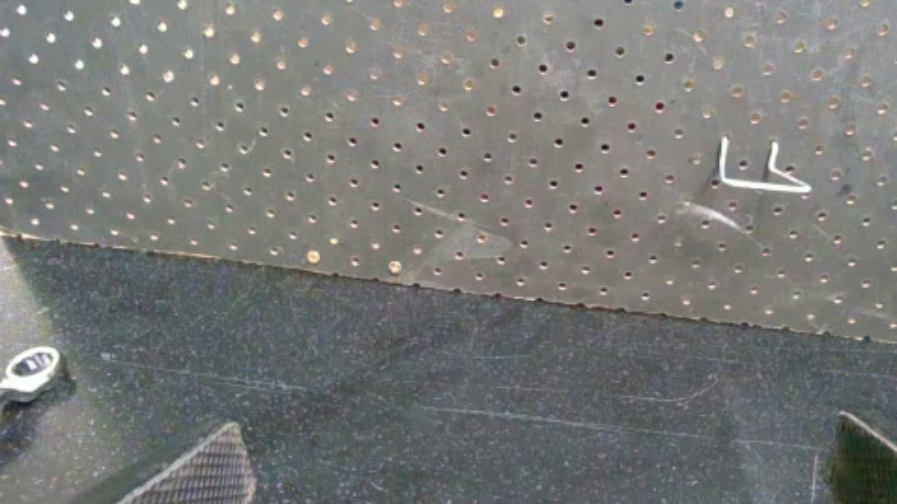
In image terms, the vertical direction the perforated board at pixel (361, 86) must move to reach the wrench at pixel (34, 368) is down.
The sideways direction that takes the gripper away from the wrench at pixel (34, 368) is right.
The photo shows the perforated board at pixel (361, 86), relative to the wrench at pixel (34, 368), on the right.
